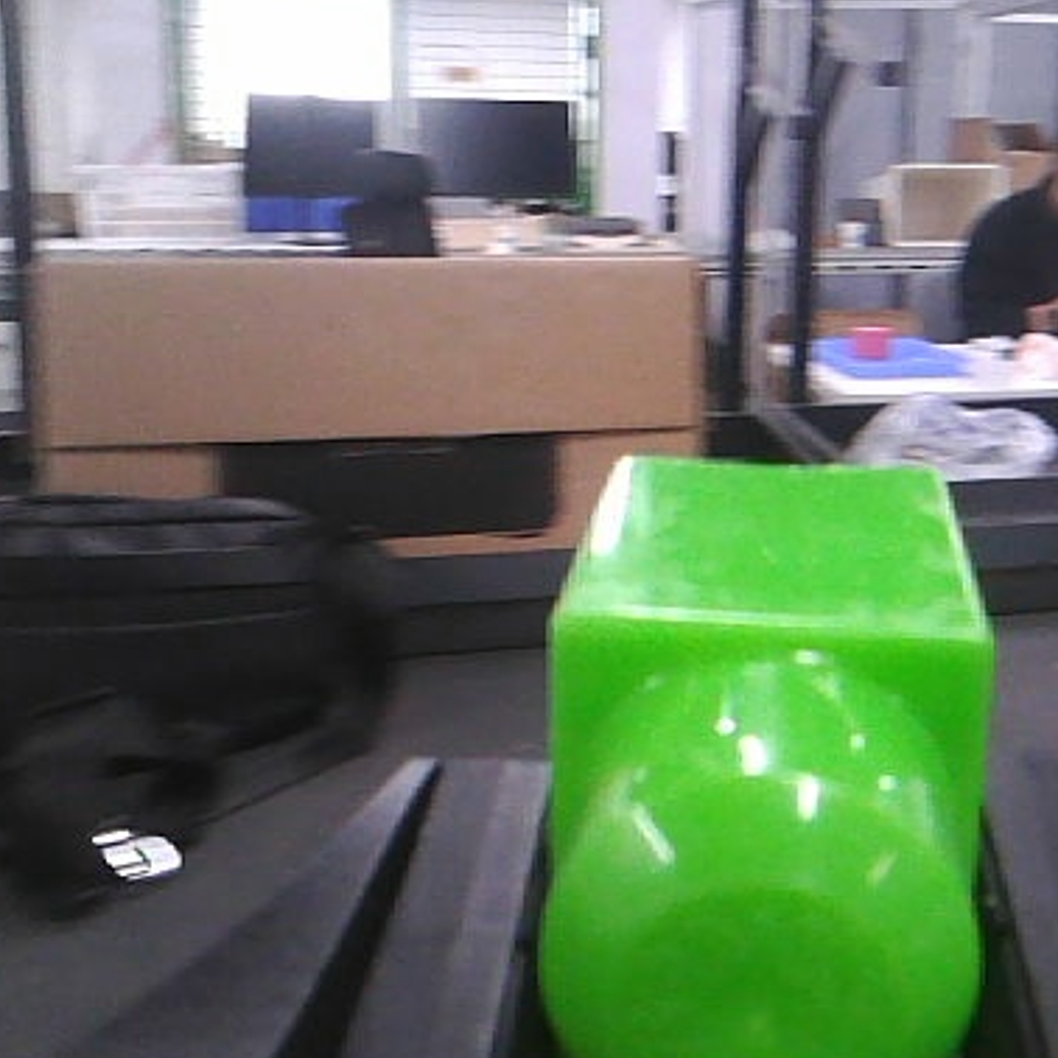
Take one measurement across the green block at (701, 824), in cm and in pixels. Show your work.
Physical span ≈ 3.0 cm
Opposite edges: (550, 820), (980, 832)
Span in the image = √((980 − 550)² + (832 − 820)²) = 430 px
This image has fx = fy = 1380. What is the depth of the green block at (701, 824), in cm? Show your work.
Depth = focal length × physical span ÷ span in the image = 1380 × 3.0 ÷ 430 = 9.6 cm
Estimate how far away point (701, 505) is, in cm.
11.5
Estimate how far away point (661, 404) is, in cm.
98.4
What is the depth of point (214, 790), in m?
0.717
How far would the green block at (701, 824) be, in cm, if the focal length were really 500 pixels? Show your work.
Depth = focal length × physical span ÷ span in the image = 500 × 3.0 ÷ 430 = 3.5 cm
